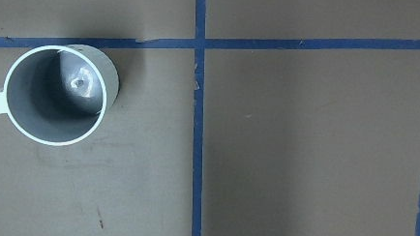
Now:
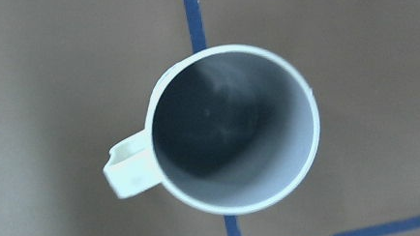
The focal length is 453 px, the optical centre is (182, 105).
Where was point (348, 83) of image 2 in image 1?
out of view
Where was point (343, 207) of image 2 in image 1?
out of view
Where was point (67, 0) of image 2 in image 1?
out of view
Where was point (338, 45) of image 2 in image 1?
out of view
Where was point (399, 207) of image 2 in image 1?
out of view
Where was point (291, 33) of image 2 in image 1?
out of view
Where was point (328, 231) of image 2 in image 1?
out of view
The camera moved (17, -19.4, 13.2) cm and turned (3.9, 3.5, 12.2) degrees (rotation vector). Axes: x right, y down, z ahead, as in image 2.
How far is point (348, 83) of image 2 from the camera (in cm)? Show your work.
Match in image 1: out of view, so can't triangulate
Depth by eye ≈ 32.4 cm
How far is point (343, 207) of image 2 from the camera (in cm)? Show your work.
Match in image 1: out of view, so can't triangulate
Depth by eye ≈ 33.6 cm
